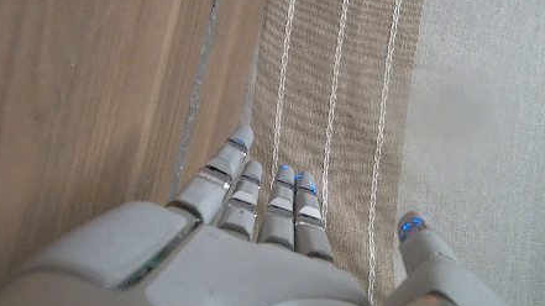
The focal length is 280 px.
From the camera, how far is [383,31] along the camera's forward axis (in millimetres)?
550

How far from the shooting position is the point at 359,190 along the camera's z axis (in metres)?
0.54

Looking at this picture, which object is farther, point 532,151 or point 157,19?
point 532,151

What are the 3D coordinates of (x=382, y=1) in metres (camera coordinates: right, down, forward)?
(0.220, -0.275, 0.551)

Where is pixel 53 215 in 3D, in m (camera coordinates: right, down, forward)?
(-0.107, 0.029, 0.147)

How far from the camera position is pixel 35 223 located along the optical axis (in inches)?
5.43

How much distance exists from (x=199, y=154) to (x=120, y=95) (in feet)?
0.58

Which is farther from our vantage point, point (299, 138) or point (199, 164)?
point (299, 138)

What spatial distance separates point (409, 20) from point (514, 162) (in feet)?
1.14

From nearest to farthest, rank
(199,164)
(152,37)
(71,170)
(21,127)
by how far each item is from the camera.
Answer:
(21,127), (71,170), (152,37), (199,164)

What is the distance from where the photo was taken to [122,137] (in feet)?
0.63

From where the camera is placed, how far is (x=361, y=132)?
21.46 inches

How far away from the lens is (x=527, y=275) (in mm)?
514

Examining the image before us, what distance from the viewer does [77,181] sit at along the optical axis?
6.26 inches

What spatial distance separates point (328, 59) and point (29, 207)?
51.2 centimetres

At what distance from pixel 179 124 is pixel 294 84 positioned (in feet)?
1.07

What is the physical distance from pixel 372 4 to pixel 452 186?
378 mm

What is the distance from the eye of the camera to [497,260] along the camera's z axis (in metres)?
0.52

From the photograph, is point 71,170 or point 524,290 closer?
point 71,170

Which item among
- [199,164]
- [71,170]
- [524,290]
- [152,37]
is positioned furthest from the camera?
[524,290]

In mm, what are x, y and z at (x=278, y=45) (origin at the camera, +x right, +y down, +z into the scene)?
(15, -194, 562)

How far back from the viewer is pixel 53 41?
13.1 centimetres

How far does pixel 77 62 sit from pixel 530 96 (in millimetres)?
736
